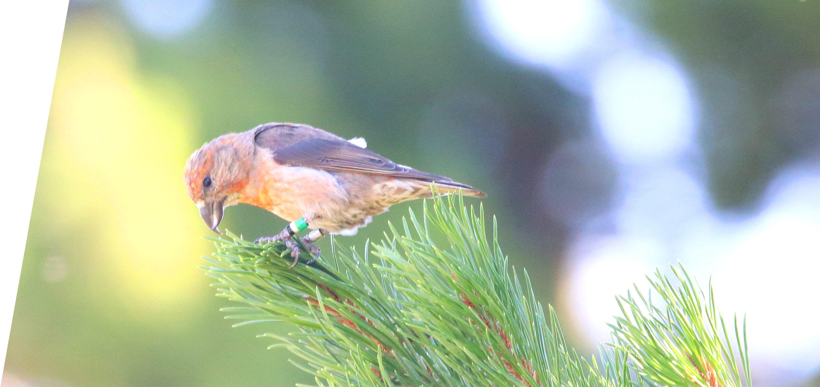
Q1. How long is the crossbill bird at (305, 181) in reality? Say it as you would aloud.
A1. fourteen centimetres

